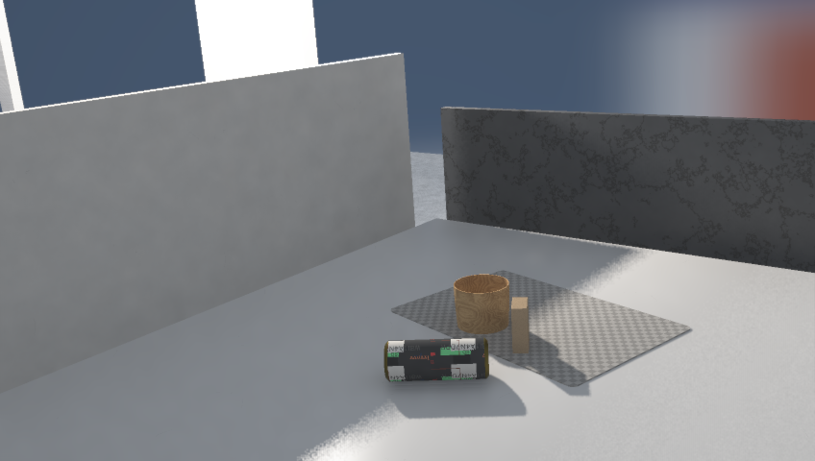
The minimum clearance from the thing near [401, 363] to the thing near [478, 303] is 10.5 cm.
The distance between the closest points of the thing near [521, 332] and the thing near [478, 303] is 3.6 cm.
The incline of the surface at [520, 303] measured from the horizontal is 0 deg.
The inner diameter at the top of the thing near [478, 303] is 8.0 cm.
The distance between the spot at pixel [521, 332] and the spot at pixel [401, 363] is 18.0 cm.
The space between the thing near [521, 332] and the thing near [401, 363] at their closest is 5.2 cm.
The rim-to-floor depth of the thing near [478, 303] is 6.1 cm.
